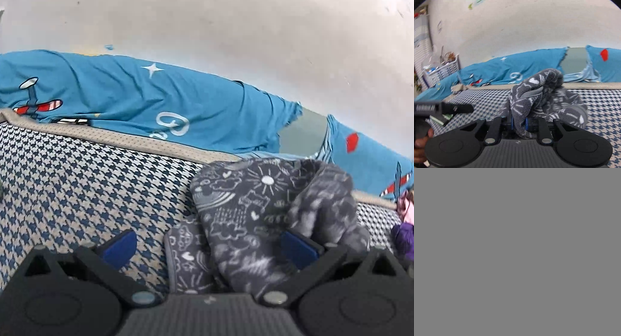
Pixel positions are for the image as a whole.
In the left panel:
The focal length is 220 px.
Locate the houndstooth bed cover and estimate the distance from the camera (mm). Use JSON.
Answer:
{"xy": [69, 188], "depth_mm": 314}

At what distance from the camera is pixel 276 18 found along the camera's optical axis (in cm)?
44.2

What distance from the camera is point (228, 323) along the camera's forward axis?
48 millimetres

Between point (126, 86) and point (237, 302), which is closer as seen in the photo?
point (237, 302)

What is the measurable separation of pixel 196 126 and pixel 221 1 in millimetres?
319

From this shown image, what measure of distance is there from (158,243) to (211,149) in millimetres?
256

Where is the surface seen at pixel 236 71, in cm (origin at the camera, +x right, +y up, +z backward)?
(7.2, 24.0, -51.4)

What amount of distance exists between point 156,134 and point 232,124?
0.539 feet

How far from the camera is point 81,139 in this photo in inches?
16.96

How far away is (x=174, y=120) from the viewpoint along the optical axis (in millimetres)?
469

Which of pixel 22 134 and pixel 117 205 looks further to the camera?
pixel 22 134

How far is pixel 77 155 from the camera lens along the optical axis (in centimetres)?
38.2

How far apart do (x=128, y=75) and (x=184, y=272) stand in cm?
40.2

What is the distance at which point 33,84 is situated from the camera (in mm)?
403

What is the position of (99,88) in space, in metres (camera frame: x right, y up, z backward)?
(-0.236, 0.176, -0.430)

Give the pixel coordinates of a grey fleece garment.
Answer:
(264, 213)

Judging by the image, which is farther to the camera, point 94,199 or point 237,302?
point 94,199

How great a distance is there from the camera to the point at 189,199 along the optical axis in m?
0.376

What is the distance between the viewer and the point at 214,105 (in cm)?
46.9
